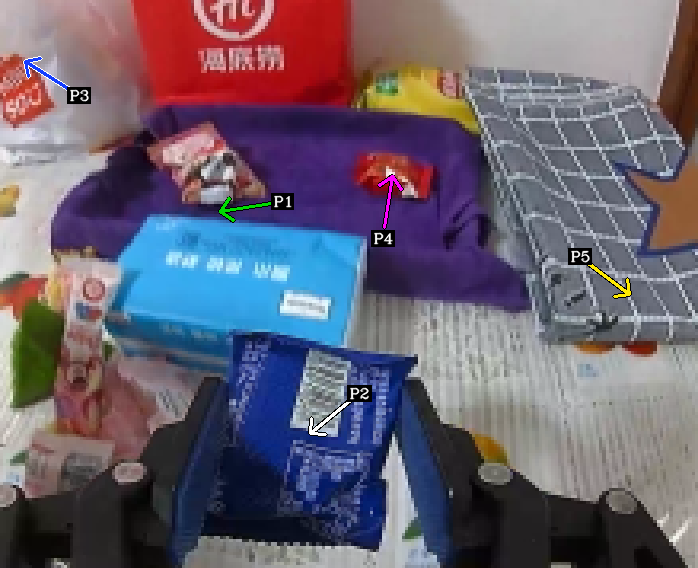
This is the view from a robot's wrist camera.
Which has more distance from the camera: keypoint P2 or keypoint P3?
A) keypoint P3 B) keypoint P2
A) keypoint P3
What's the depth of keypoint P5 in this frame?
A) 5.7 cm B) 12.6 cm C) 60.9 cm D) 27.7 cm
D) 27.7 cm
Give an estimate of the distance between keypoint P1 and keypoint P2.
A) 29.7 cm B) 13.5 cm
A) 29.7 cm
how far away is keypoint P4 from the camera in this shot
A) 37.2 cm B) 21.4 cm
A) 37.2 cm
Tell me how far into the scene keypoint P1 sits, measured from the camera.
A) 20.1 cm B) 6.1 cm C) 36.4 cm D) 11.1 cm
C) 36.4 cm
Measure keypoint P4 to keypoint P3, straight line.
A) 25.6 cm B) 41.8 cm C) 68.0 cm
B) 41.8 cm
